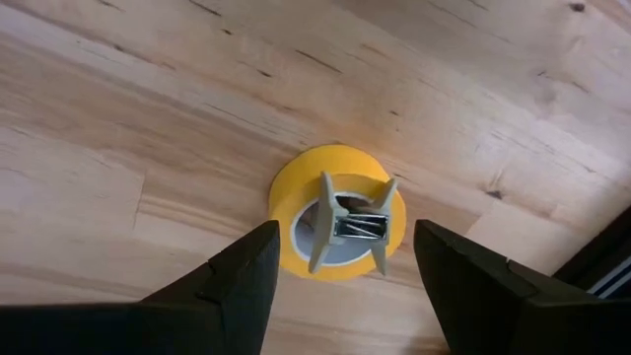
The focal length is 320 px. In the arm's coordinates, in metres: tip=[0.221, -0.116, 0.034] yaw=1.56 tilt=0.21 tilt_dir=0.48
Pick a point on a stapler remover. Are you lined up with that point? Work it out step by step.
Stapler remover: pixel (352, 225)
Where the gripper would land: (349, 214)
Offset right in the picture ≈ 0.001 m
Offset up in the picture ≈ -0.005 m
Picture right, in the arm's axes = (cos(yaw), sin(yaw)) = (cos(1.56), sin(1.56)) = (0.011, 1.000)
Picture up, in the arm's axes = (-sin(yaw), cos(yaw)) = (-1.000, 0.011)
Move = offset right · picture right + offset up · picture up = 0.001 · (0.011, 1.000) + (-0.005) · (-1.000, 0.011) = (0.005, 0.001) m
Goal = tip + move = (0.221, -0.116) + (0.005, 0.001) = (0.226, -0.115) m
Distance to move = √(0.005² + 0.001²) = 0.005 m
Lined up (within 0.02 m)? 0.005 < 0.02, so yes
